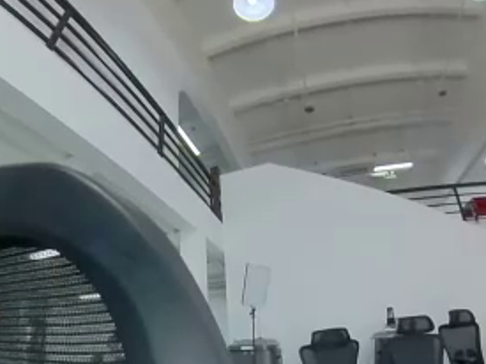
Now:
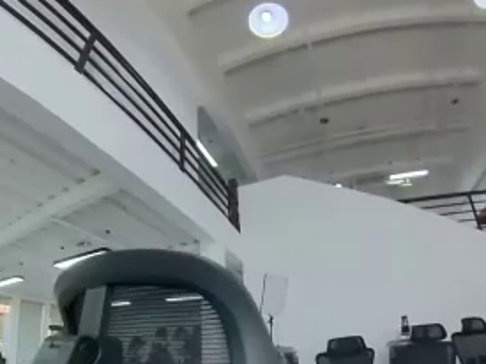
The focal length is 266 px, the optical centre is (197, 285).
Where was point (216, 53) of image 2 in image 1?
[200, 37]
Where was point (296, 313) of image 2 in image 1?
[277, 304]
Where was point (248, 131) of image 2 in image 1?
[232, 118]
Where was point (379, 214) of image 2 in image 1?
[364, 204]
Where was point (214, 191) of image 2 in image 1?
[196, 179]
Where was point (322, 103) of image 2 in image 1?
[308, 92]
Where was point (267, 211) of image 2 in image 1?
[250, 200]
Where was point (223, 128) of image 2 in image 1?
[206, 114]
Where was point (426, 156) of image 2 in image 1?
[411, 148]
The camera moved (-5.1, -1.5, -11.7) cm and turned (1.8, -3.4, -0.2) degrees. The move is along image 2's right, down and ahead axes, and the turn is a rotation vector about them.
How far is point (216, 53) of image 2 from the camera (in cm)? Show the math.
In image 1: (200, 37)
Lens distortion: too large to triangulate
Depth by eye: about 410.0 cm
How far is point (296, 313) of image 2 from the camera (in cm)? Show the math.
In image 1: (277, 304)
Lens distortion: small
Without the rotation = (277, 304) rotated by (-1.8, 3.4, 0.2) degrees = (295, 313)
Disparity in x = 295 - 296 = -1 px, too small to triangulate
Depth by eye: about 346.1 cm
